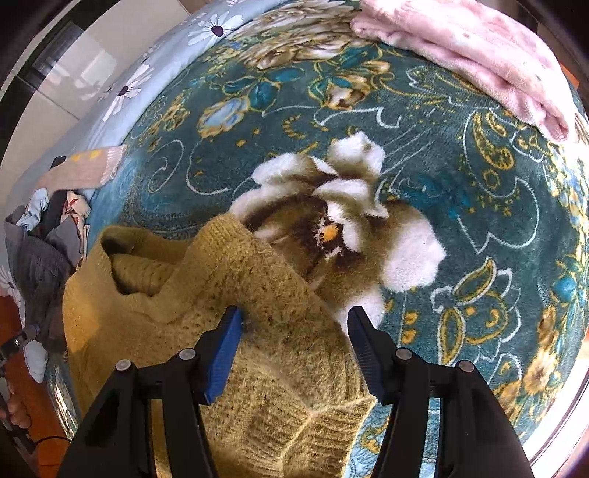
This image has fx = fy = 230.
* **front-most of the spot at (385, 76), the spot at (364, 431):** the spot at (364, 431)
* **greater camera distance (the cuff located at (312, 430), the spot at (435, 142)):** the spot at (435, 142)
* **depth reading for the spot at (271, 205):** 17.2 centimetres
* **the spot at (323, 327) z distance from camera:** 11.8 centimetres
* **shallower of the spot at (301, 385) and the spot at (265, 138):** the spot at (301, 385)
